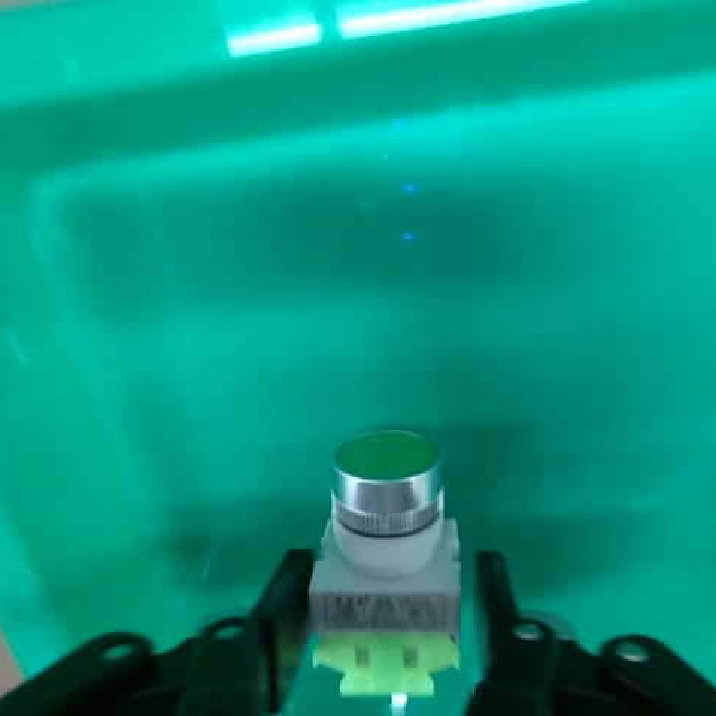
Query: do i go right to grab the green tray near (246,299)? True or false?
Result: False
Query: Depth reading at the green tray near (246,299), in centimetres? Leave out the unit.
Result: 14.0
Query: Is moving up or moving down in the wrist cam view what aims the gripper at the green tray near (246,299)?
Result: up
